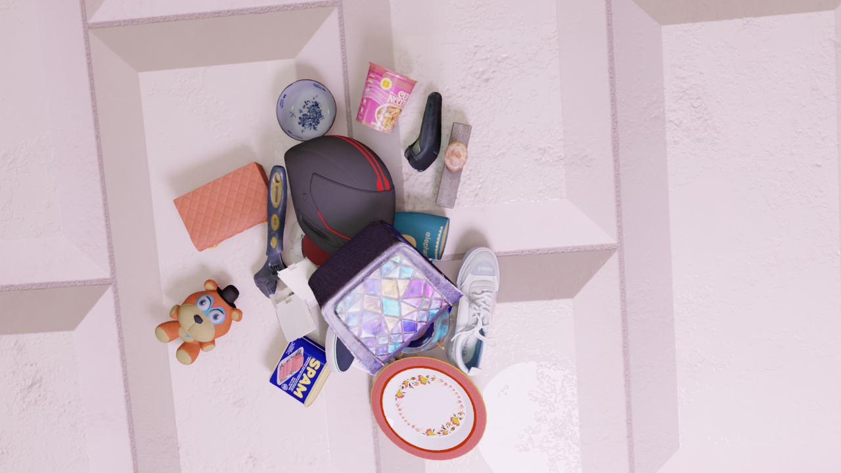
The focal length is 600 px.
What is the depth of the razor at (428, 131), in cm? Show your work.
Opposite edges: (442, 96), (412, 167)
Physical size across the view ≈ 14.4 cm
Size in the image = √((442 - 412)² + (167 - 96)²) = 77 px
Distance from the camera = focal length · physical size / size in the image = 600 · 14.4 / 77 = 112.2 cm
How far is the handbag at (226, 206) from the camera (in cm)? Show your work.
Opposite edges: (182, 222), (268, 180)
Physical size across the view ≈ 18.2 cm
Size in the image = √((268 - 182)² + (222 - 180)²) = 96 px
Distance from the camera = focal length · physical size / size in the image = 600 · 18.2 / 96 = 113.8 cm
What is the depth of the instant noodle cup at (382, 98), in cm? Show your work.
Opposite edges: (393, 71), (369, 127)
Physical size across the view ≈ 11.2 cm
Size in the image = √((393 - 369)² + (127 - 71)²) = 61 px
Distance from the camera = focal length · physical size / size in the image = 600 · 11.2 / 61 = 110.2 cm
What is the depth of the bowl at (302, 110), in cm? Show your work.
Opposite edges: (304, 79), (304, 141)
Physical size across the view ≈ 11.8 cm
Size in the image = 141 - 79 = 62 px
Distance from the camera = focal length · physical size / size in the image = 600 · 11.8 / 62 = 114.2 cm
